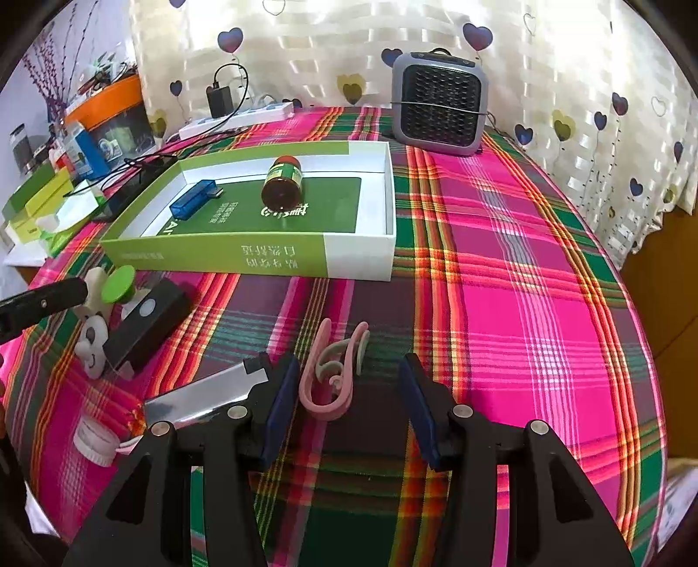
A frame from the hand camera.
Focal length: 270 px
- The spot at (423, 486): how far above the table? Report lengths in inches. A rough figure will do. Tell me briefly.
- Its height is 0 inches.
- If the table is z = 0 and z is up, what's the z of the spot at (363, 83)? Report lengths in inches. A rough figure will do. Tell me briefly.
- Its height is 2 inches.
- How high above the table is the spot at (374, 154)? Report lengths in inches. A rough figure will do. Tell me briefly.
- It's 1 inch up.
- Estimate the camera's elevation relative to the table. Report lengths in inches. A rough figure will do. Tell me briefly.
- The camera is at 5 inches.
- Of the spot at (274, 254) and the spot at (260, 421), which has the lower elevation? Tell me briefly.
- The spot at (274, 254) is lower.
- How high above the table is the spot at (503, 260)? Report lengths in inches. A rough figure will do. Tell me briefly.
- Its height is 0 inches.
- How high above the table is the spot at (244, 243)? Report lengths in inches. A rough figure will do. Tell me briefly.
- It's 1 inch up.
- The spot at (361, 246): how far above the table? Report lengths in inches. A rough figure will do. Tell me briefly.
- It's 1 inch up.
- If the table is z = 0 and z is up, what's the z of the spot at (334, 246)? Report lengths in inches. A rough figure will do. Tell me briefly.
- It's 1 inch up.
